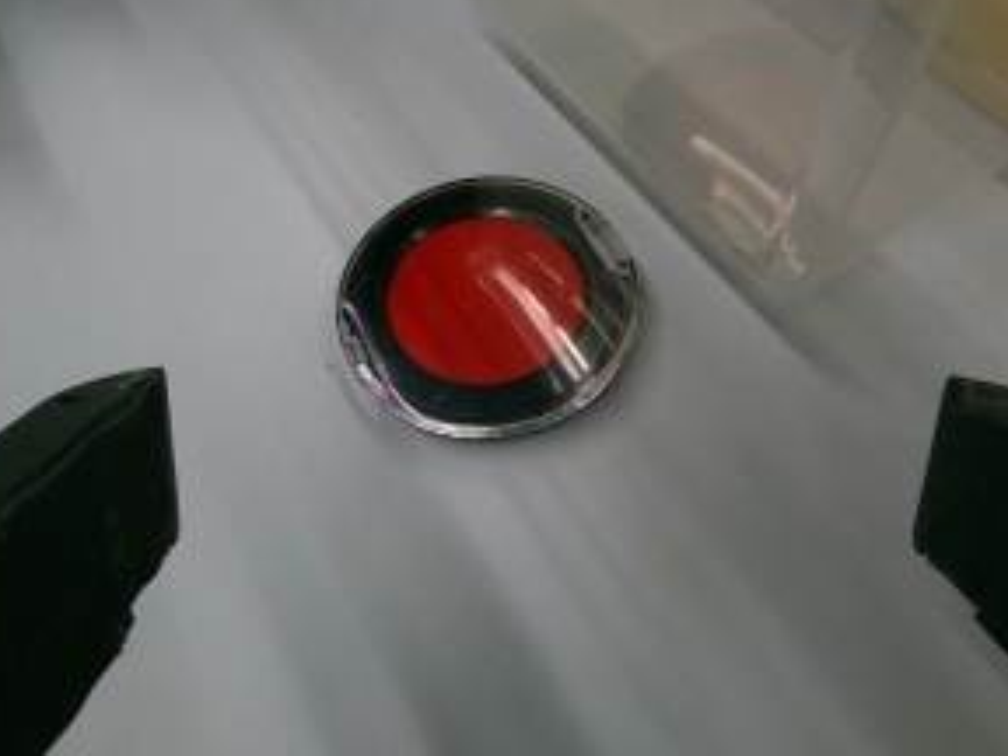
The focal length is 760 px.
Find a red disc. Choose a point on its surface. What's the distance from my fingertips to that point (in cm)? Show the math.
Where the fingertips would meet: pixel (527, 380), depth ≈ 11.2 cm
Red disc: pixel (488, 295), depth ≈ 15.7 cm
Forward = object depth - fingertip depth = 15.7 - 11.2 = 4.5 cm
Right of the fingertips ≈ -0.5 cm
Down from the fingertips ≈ -1.5 cm
Total distance = √(forward² + right² + down²) = √(4.5² + (-0.5)² + (-1.5)²) = 4.8 cm
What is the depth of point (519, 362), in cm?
14.9
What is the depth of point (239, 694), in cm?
13.1
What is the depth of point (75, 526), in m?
0.067
